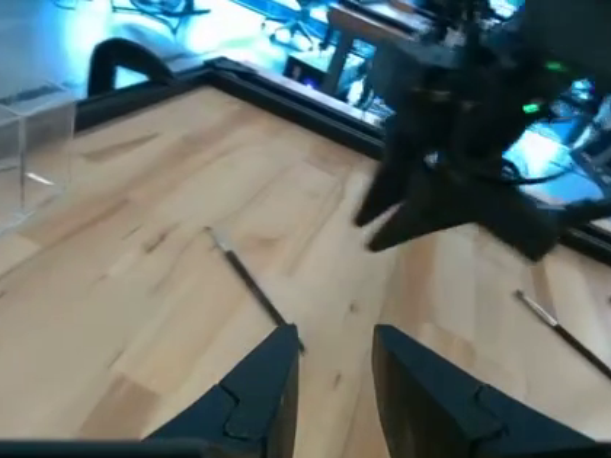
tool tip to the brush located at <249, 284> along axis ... 23 centimetres.
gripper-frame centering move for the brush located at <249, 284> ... Left 5 centimetres, down 8 centimetres.
